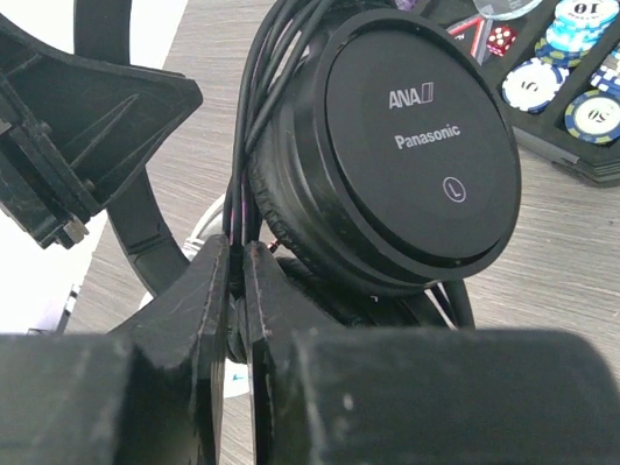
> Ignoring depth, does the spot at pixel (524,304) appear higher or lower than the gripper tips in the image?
In the image, the spot at pixel (524,304) appears lower than the gripper tips.
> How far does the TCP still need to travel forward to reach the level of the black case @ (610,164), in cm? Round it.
Still 15 cm.
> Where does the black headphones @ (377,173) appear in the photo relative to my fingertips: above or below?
The black headphones @ (377,173) appears above the fingertips in the photo.
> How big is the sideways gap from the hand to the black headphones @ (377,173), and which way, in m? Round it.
Probably 0.04 m right.
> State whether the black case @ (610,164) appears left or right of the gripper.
Looks like right.
